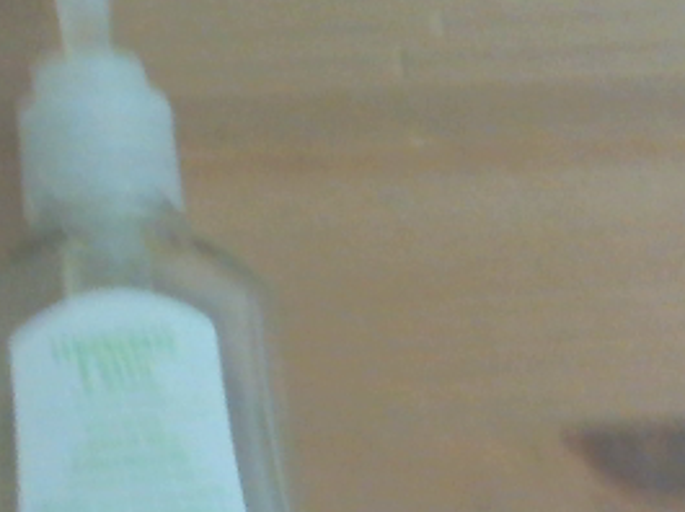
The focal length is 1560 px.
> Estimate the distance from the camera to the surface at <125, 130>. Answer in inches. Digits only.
10.5
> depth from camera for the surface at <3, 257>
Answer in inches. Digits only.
10.8
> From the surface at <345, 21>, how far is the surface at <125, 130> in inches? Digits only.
2.0
